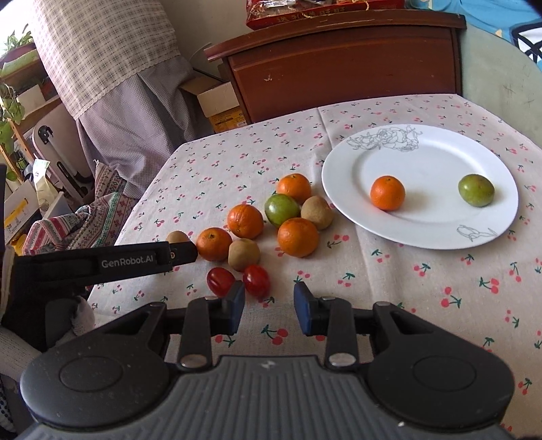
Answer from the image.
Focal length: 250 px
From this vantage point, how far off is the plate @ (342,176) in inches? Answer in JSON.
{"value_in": 9.2}
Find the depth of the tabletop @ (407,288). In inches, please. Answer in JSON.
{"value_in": 5.8}
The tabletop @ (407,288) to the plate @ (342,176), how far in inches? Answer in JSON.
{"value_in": 5.0}
